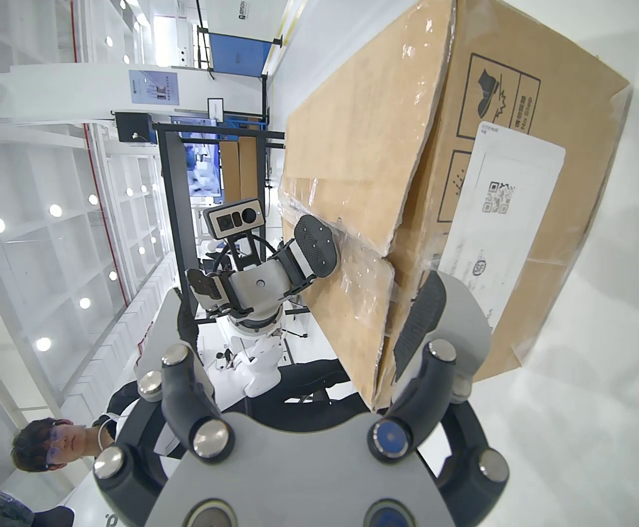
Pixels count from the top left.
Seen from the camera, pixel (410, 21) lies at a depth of 10.7 centimetres.
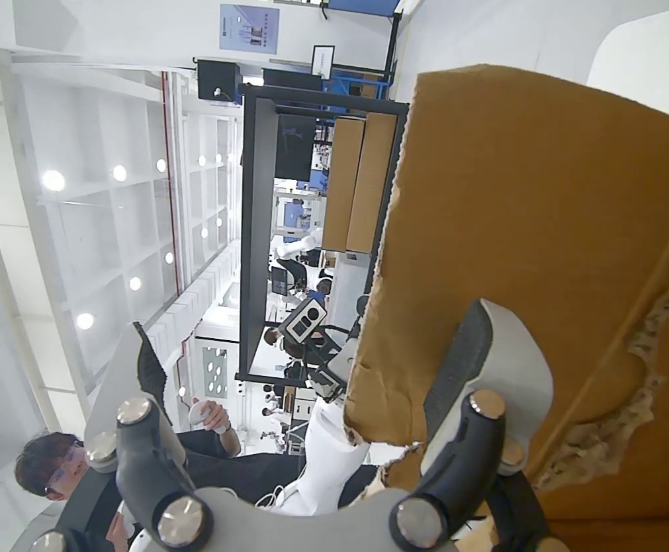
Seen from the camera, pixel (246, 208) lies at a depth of 72.5 centimetres.
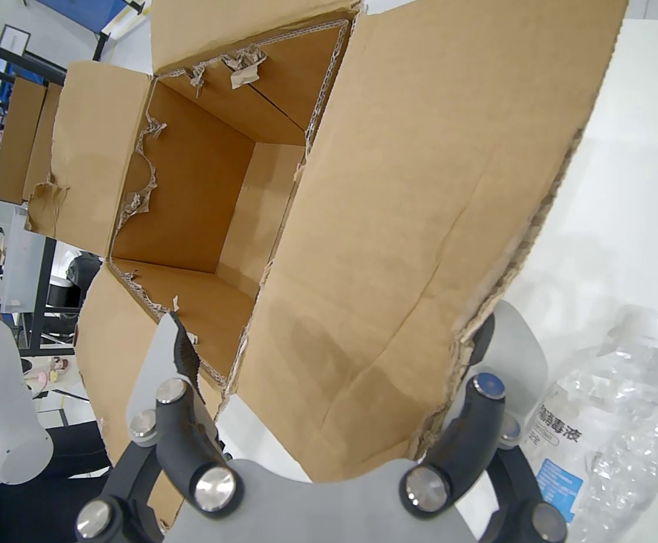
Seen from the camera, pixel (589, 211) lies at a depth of 20.4 centimetres.
